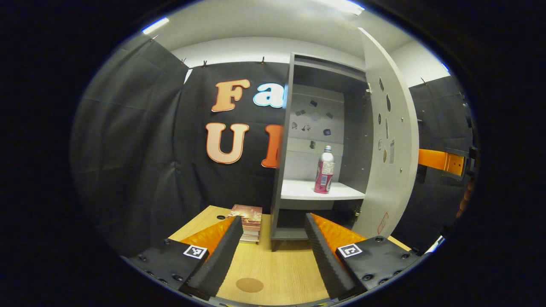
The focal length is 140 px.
Of the white shelf at (301, 190) and the surface at (203, 224), the shallower in depth is the white shelf at (301, 190).
The z-distance from the camera to the surface at (364, 126) is 50 cm.
Looking through the camera, the surface at (276, 114) is about 88 cm away.
The image puts the surface at (222, 105) at a depth of 89 cm.
Measured from the camera, the surface at (229, 73) is 89 cm away.
